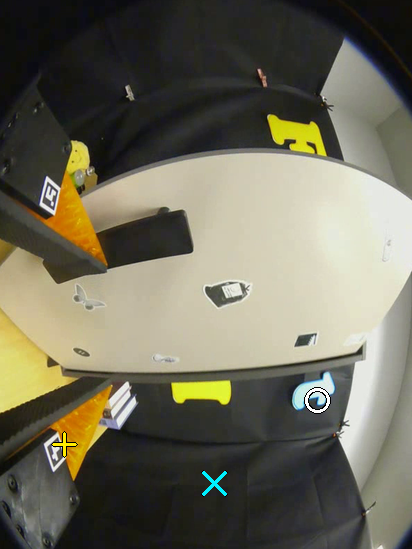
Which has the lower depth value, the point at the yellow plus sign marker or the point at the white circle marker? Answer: That's the point at the yellow plus sign marker.
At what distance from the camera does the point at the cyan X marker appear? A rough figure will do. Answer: 70 centimeters.
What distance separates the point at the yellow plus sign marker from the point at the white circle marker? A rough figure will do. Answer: Around 120 centimeters, point to point.
